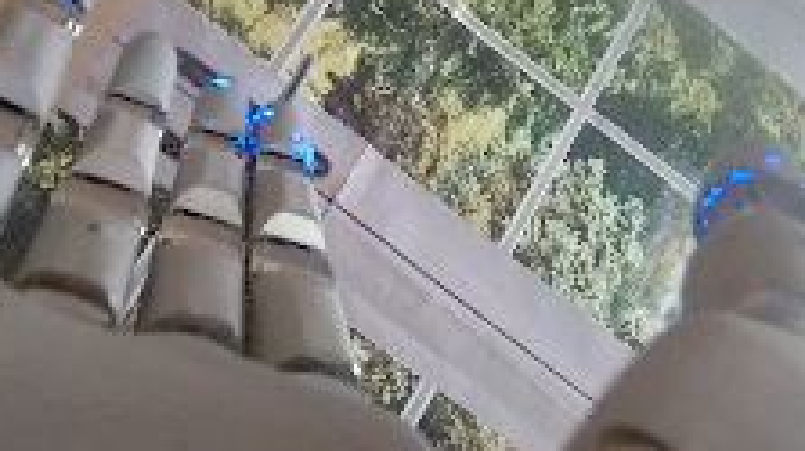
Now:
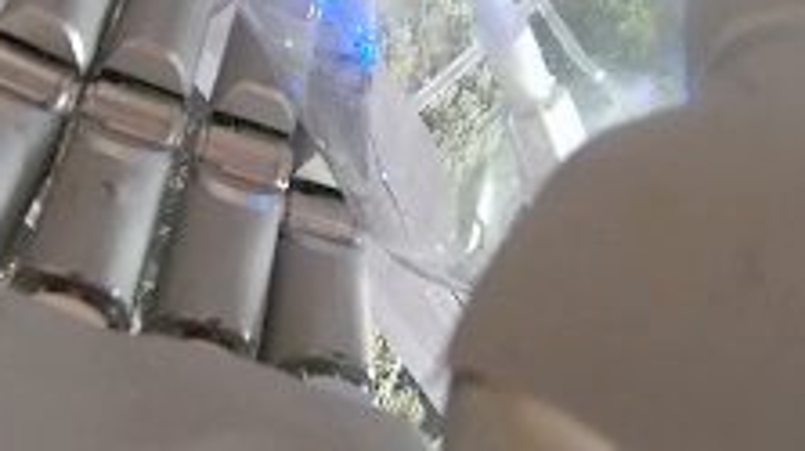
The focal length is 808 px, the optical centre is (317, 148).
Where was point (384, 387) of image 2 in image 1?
out of view
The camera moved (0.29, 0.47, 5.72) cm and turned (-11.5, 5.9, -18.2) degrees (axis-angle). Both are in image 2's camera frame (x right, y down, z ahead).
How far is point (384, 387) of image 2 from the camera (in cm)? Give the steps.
Match in image 1: out of view, so can't triangulate
Depth by eye ≈ 54.5 cm
